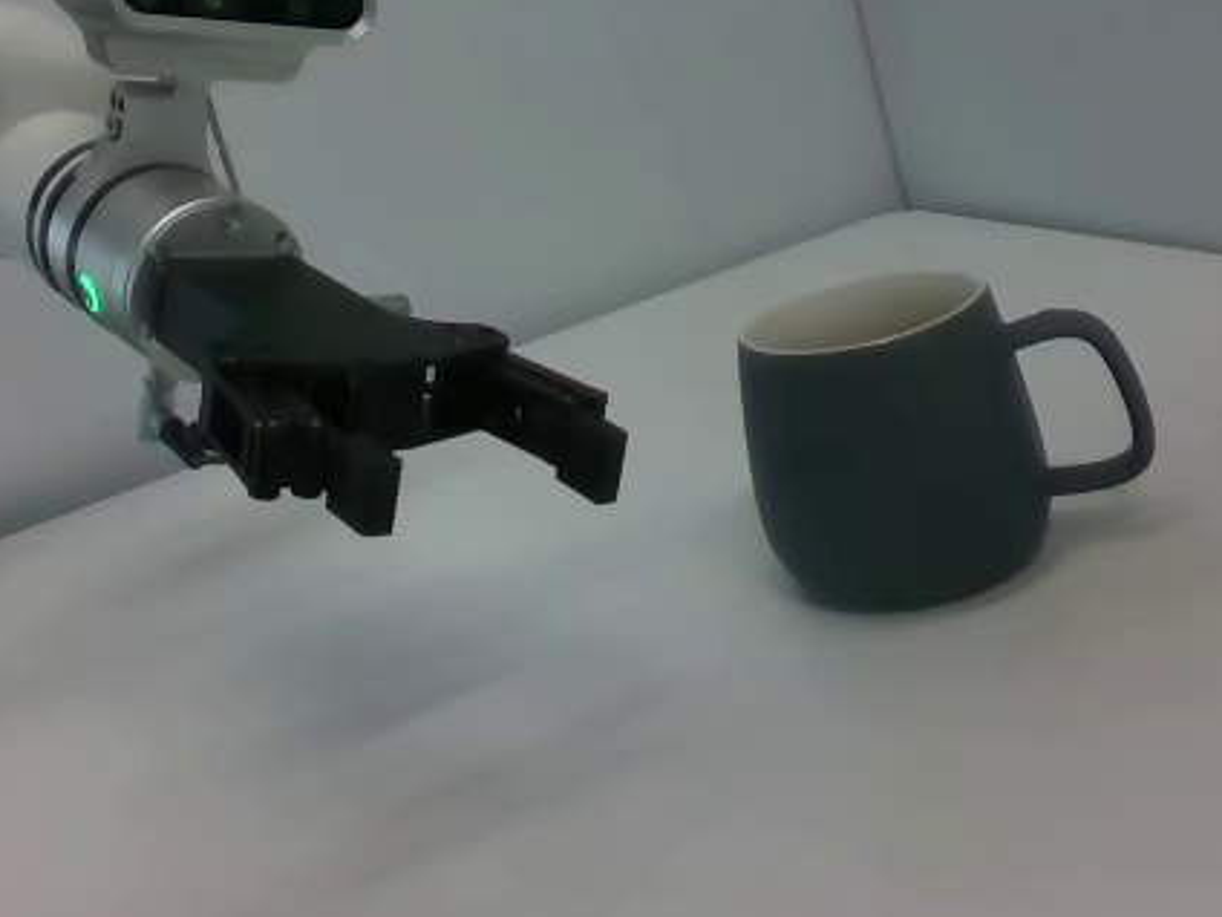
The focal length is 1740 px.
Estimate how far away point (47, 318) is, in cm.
87.8
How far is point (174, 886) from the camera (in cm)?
49.3
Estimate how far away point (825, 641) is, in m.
0.534
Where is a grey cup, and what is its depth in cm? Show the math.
Pixel: (909, 436)
Edges: (749, 470), (1146, 398)
Size in pixels = sqrt((1146 - 749)^2 + (470 - 398)^2) = 403 px
Physical size ≈ 13.3 cm
Depth = focal length * physical size / size in pixels = 1740 * 13.3 / 403 = 57.4 cm
